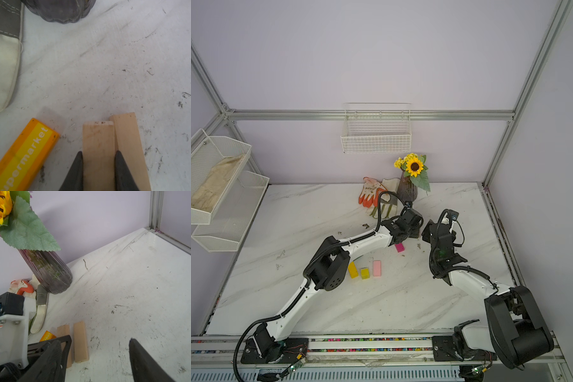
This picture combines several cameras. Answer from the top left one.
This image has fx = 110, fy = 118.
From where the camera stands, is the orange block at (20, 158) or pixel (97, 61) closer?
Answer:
orange block at (20, 158)
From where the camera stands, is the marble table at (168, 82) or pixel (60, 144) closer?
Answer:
pixel (60, 144)
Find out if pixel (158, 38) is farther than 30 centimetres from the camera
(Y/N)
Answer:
N
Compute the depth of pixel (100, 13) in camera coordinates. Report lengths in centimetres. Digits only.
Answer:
16.5
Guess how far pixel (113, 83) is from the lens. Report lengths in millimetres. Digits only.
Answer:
139
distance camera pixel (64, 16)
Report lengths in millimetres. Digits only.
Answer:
142
